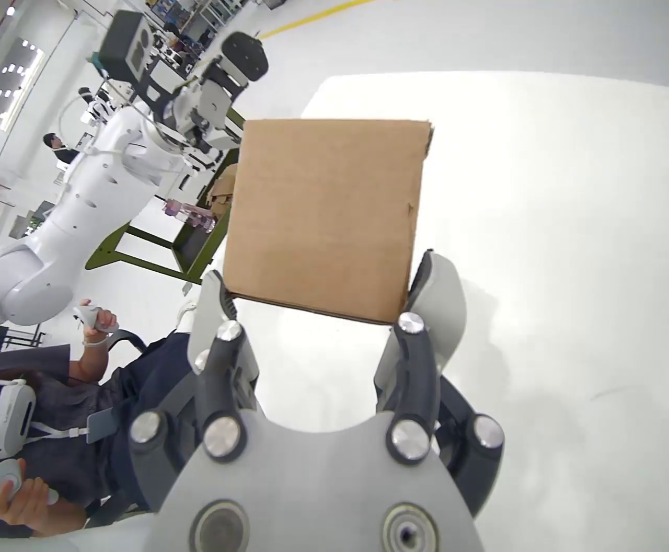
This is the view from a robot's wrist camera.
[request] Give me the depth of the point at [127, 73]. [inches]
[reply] 9.9 in
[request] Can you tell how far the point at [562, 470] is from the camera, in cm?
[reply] 17.5 cm
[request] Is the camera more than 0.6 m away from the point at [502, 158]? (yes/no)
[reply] no
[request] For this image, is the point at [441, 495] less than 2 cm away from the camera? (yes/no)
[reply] no
